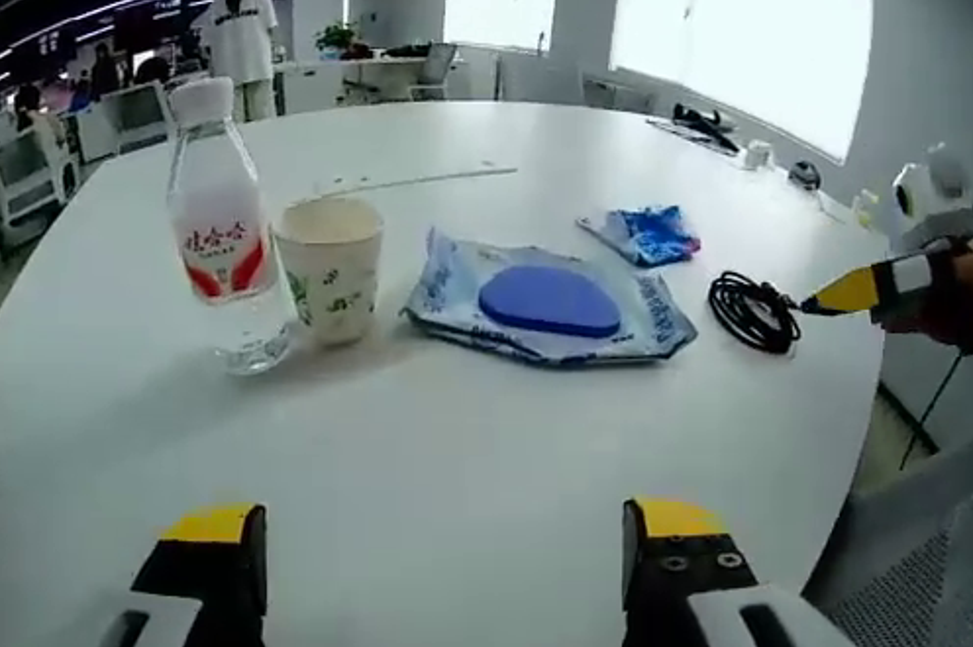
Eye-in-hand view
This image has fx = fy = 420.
If the paper cup at (328, 267) is struck on the side facing toward the smaller blue packet at (644, 232), which way does it get knocked from the camera's view, right or left? left
An arrow drawn on the photo from the paper cup at (328, 267) to the smaller blue packet at (644, 232) points which way horizontally, left or right? right
Suppose one were moved onto the camera's line of sight to the other, both keeping their distances. Which of the paper cup at (328, 267) or the smaller blue packet at (644, 232) would do the blocking? the paper cup
